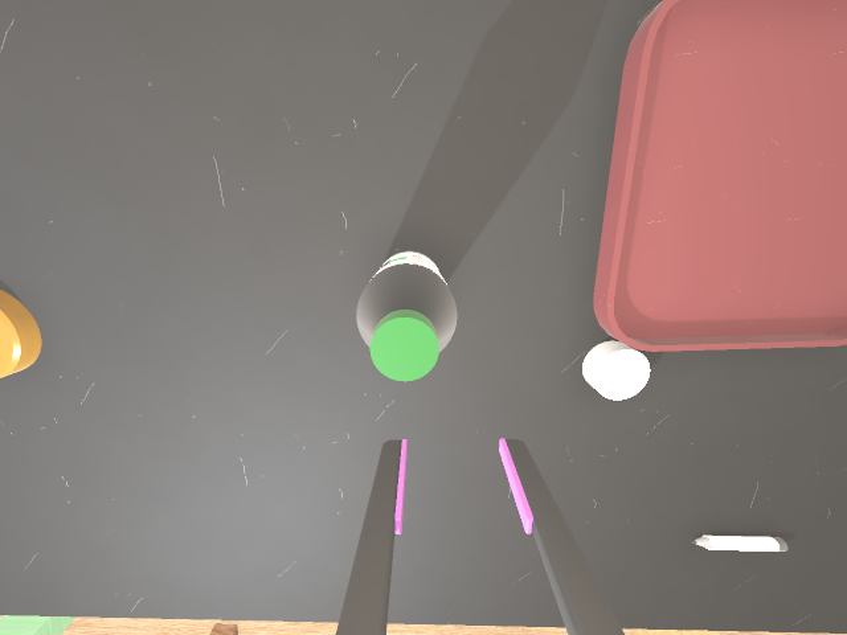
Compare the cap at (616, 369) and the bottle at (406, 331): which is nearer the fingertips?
The bottle.
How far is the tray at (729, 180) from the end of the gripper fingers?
35.3cm.
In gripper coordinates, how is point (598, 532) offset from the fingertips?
Right: 20.7cm, down: 29.8cm, forward: 20.3cm.
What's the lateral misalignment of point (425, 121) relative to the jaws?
Left: 0.9cm.
